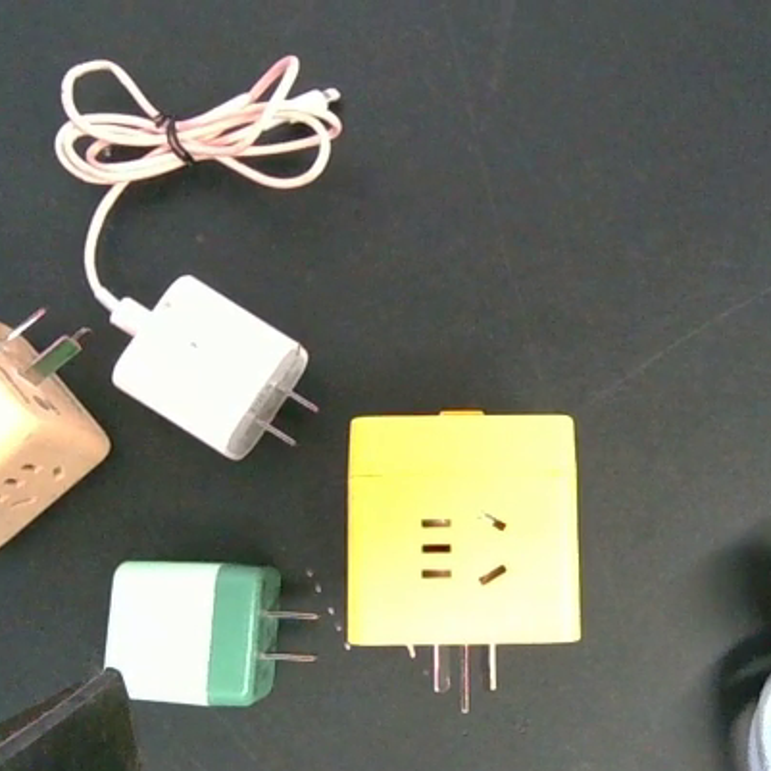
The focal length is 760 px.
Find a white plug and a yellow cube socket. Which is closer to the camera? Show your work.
White plug: pixel (202, 364), depth ≈ 22.8 cm
Yellow cube socket: pixel (460, 498), depth ≈ 19.2 cm
Depths: 19.2 < 22.8
Closer to the camera: yellow cube socket
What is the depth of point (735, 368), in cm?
25.7
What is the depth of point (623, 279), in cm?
26.0
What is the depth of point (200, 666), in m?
0.217
